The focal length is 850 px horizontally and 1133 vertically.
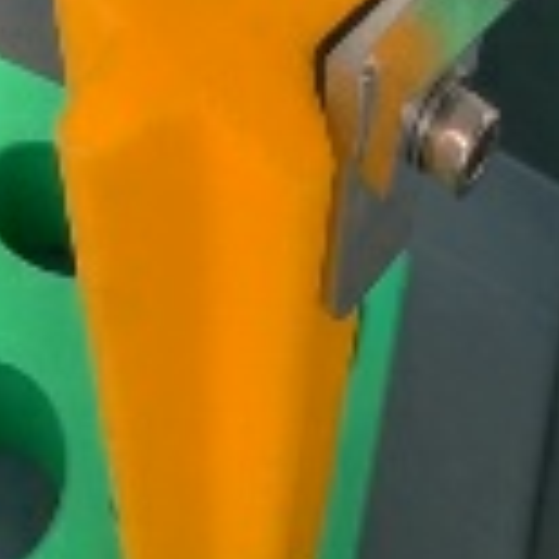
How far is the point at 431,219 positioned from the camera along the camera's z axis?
1.234 ft

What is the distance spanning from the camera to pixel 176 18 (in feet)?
0.401

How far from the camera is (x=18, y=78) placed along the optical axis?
0.298 meters

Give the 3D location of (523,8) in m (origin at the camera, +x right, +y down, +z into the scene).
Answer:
(0.102, -0.085, 0.366)

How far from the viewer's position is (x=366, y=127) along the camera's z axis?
11.1 centimetres

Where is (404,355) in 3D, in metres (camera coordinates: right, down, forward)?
(0.050, 0.023, 0.345)

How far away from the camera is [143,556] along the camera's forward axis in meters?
0.170

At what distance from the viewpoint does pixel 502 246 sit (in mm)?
379

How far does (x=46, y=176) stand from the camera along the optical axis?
0.982 ft

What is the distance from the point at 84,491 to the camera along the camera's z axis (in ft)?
0.794

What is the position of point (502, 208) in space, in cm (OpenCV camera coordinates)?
(9.9, -2.3, 38.7)

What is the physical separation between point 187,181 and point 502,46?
0.941 ft

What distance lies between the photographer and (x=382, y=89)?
0.109 m

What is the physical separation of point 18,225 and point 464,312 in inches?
7.19
